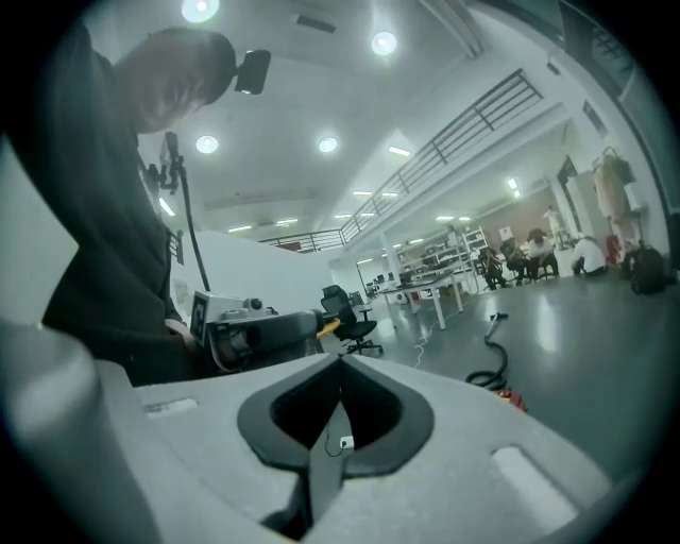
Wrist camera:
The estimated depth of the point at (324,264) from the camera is 5.15 meters.
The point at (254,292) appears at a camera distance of 3.39 meters.
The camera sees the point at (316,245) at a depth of 6.61 meters.
